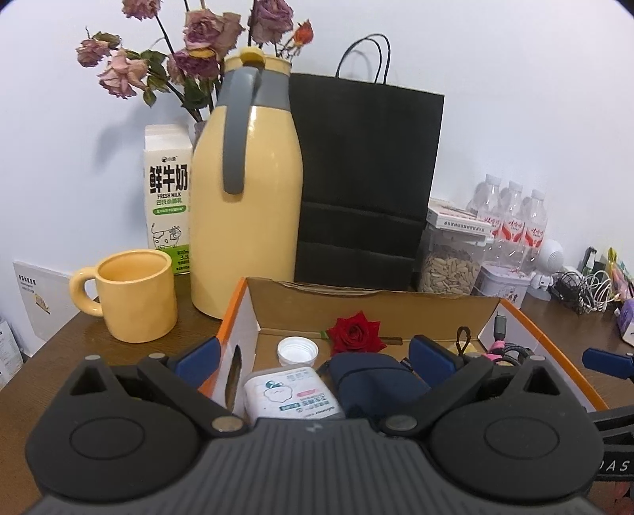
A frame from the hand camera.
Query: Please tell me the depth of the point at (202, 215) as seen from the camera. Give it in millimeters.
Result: Roughly 305 mm.
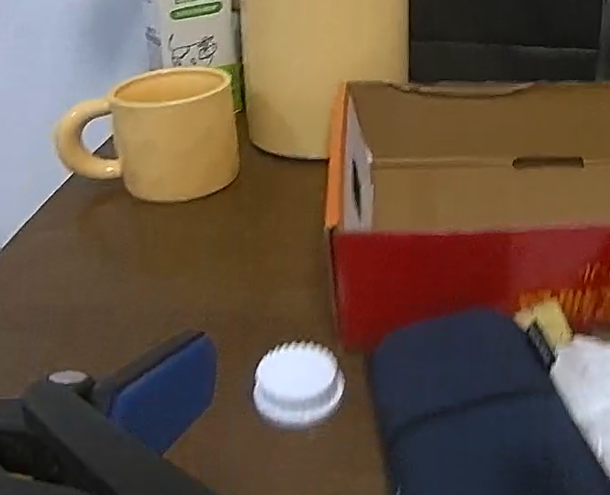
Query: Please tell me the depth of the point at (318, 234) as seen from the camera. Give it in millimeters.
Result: Roughly 451 mm.
